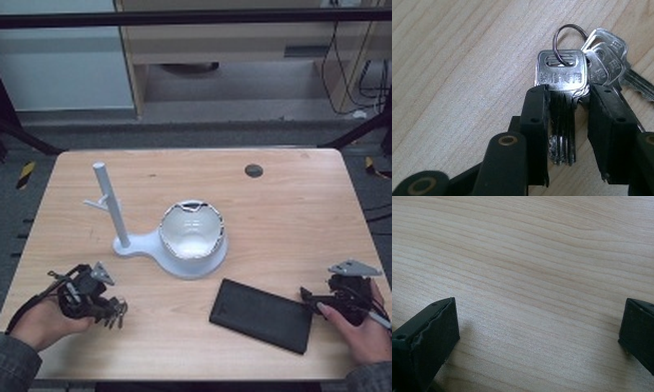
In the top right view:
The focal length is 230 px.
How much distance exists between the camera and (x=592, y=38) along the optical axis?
105 mm

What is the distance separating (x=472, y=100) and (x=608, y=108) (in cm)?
6.7

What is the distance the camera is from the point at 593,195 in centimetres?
10.9

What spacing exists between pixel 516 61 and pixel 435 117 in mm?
48

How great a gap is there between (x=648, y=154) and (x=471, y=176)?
0.05m

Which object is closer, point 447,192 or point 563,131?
point 447,192

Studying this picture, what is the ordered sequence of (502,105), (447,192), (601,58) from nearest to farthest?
1. (447,192)
2. (601,58)
3. (502,105)

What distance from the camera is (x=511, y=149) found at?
0.07 metres

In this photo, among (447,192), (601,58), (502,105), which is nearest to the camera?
(447,192)

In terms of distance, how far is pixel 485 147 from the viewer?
116 millimetres

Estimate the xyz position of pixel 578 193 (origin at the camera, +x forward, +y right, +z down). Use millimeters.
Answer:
(110, 27, 46)

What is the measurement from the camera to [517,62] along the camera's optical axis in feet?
0.37

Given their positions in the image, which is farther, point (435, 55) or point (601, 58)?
point (435, 55)

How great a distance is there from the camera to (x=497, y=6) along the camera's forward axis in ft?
0.38

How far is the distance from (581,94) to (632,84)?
0.100 ft

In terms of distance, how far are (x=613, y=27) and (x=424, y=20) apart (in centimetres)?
9.4

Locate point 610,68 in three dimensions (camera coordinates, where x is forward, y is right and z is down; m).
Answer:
(0.091, 0.036, -0.012)

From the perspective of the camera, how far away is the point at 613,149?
0.07 m

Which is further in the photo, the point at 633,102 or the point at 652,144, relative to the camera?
the point at 633,102

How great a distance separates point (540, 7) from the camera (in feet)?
0.37

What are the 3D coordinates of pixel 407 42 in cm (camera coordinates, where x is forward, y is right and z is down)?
(12.0, -5.8, -2.8)

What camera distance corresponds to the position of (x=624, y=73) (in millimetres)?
93
